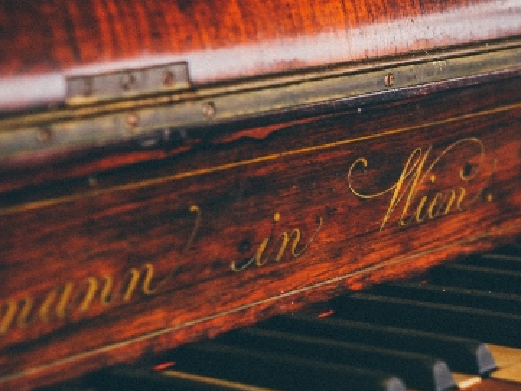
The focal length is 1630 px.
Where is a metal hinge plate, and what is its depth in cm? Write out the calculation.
Position in the image: (127, 84)
Opposite edges: (67, 93), (188, 74)
Apparent span = √((188 - 67)² + (93 - 74)²) = 122 px
Actual span ≈ 4.2 cm
Distance from the camera = focal length · actual span / apparent span = 1630 · 4.2 / 122 = 56.1 cm
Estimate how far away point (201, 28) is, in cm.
58.9
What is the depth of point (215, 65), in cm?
59.0
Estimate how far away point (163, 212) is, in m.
0.60
